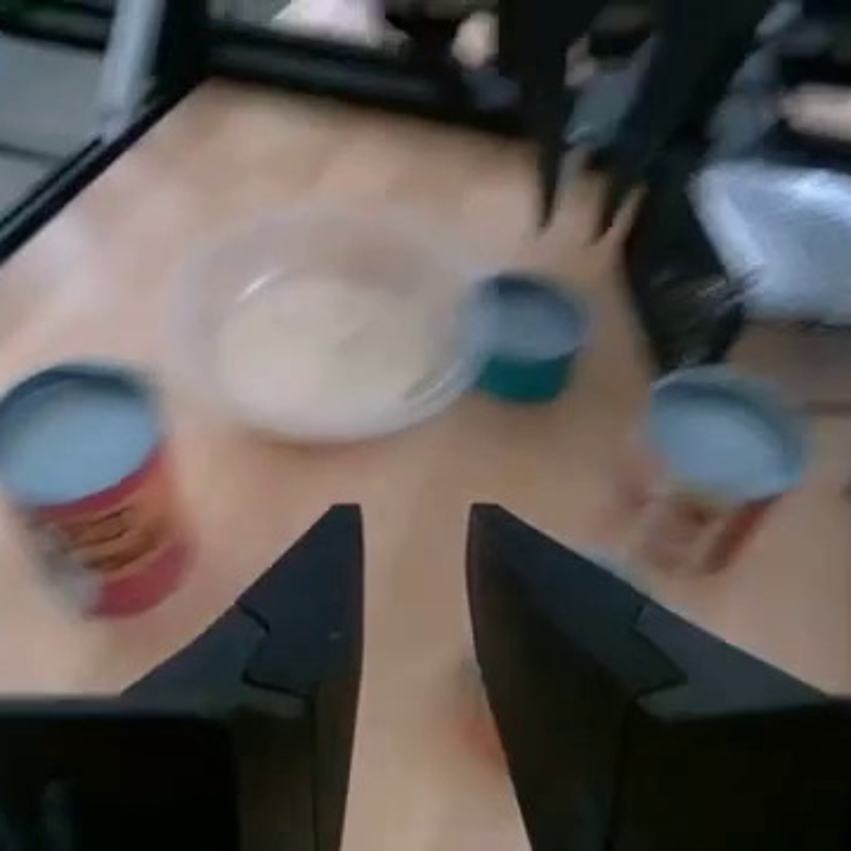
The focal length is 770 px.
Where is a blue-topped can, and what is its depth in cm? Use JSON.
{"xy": [533, 315], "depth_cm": 38.2}
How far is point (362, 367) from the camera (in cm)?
38.4
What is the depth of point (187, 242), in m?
0.47
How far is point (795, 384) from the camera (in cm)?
36.3
